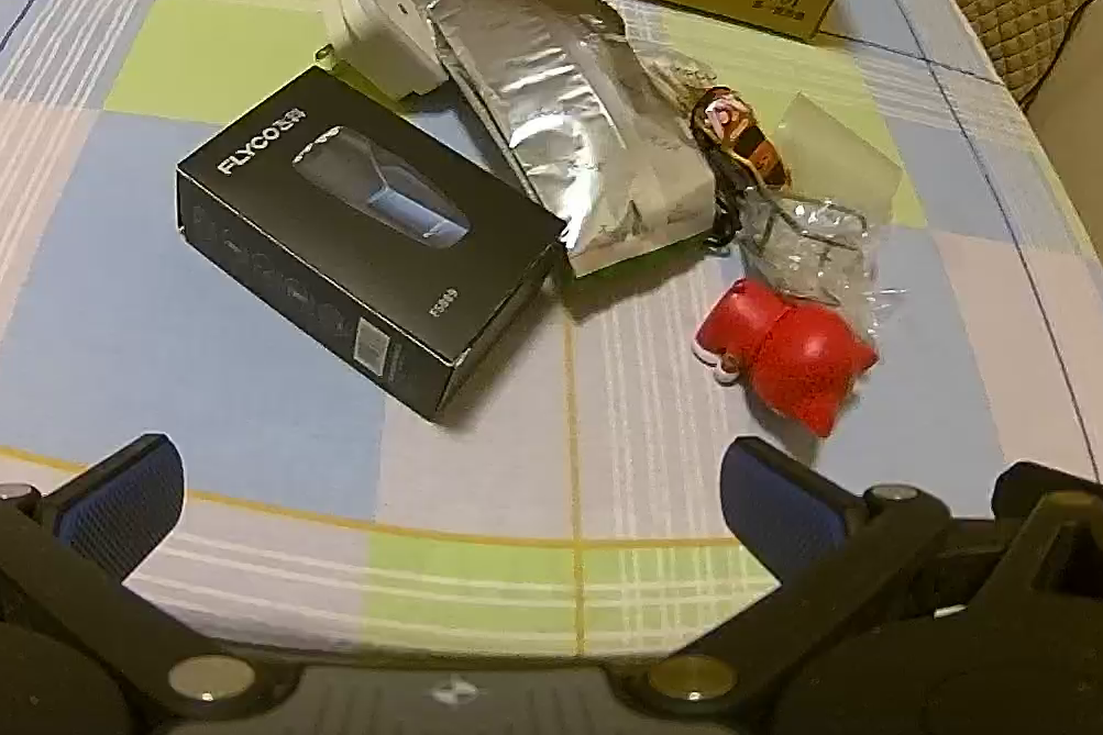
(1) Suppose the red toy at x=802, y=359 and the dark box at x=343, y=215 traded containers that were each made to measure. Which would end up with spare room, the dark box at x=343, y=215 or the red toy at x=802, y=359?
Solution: the red toy
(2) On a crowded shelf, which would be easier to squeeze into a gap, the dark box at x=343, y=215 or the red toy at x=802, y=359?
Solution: the red toy
